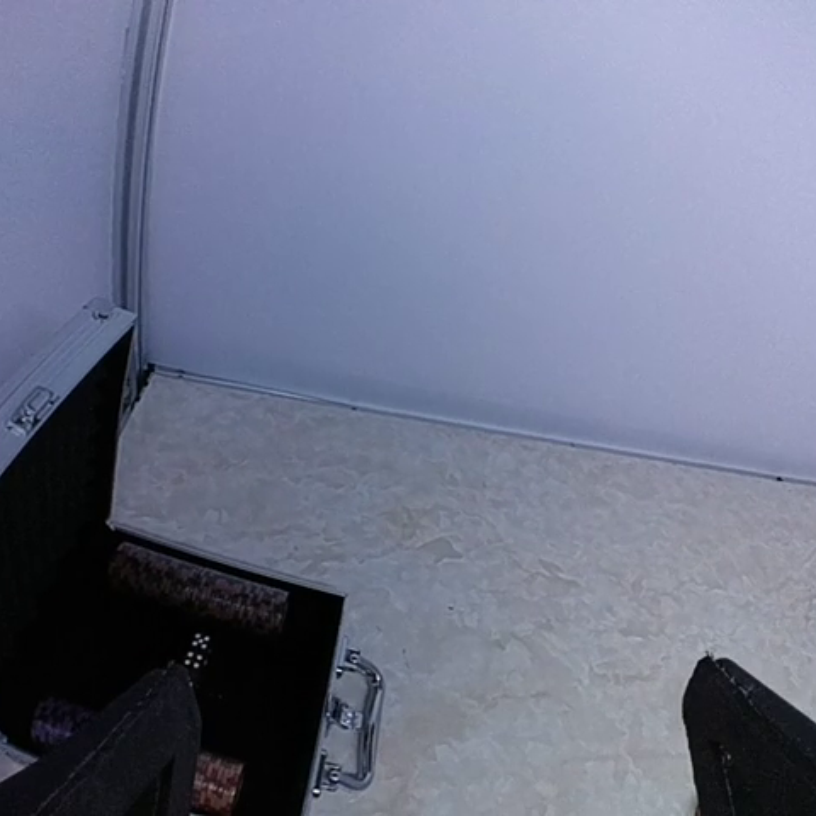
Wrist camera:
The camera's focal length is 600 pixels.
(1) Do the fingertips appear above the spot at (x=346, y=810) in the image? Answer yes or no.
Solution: Yes
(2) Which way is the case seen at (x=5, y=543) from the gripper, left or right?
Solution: Left
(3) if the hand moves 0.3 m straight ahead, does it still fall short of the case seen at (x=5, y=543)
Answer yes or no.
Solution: No
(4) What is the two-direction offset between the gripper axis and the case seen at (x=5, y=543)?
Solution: Left: 0.221 m, down: 0.086 m
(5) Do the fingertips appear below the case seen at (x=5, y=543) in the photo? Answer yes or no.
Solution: Yes
